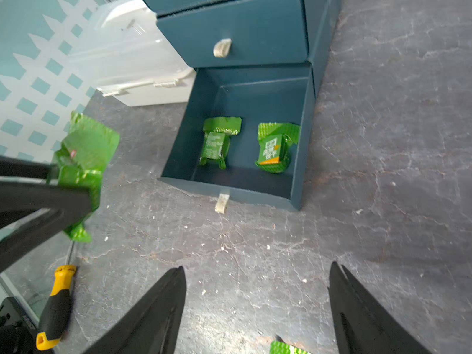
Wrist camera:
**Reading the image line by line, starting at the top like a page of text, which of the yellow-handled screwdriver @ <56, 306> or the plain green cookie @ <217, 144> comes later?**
the yellow-handled screwdriver

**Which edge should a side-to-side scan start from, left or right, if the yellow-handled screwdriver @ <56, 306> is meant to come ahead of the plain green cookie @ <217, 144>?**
left

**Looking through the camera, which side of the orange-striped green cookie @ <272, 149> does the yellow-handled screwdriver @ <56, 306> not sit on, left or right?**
right

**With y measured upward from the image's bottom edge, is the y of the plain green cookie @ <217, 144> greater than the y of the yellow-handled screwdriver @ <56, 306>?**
yes

